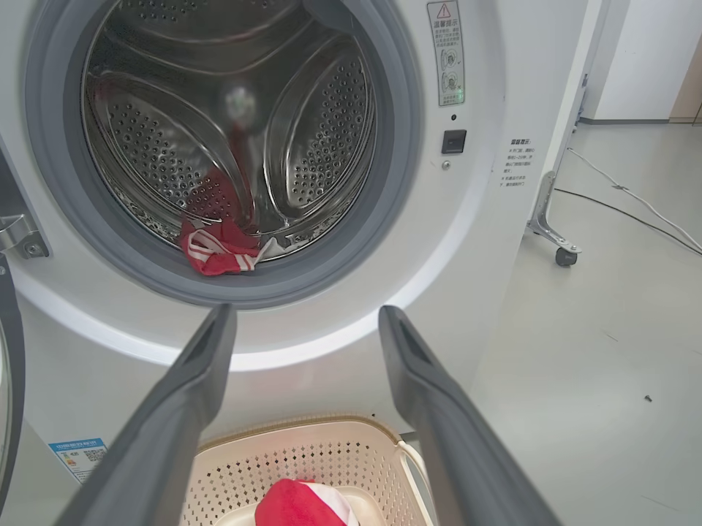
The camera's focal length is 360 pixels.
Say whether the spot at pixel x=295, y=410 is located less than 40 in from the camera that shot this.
Yes.
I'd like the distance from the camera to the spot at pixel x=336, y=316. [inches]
The spot at pixel x=336, y=316 sits 16 in from the camera.
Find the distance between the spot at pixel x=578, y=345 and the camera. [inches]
From where the picture was taken, the spot at pixel x=578, y=345 is about 32 in away.
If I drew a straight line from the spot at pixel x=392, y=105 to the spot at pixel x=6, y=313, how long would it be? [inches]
The estimated distance from the spot at pixel x=6, y=313 to the spot at pixel x=392, y=105 is 14 in.
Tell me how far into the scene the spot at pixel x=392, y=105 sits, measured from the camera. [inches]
The distance between the lens and the spot at pixel x=392, y=105 is 12 in.
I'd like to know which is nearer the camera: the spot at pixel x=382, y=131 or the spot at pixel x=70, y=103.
Looking at the spot at pixel x=382, y=131 and the spot at pixel x=70, y=103, what sits nearer the lens is the spot at pixel x=70, y=103.
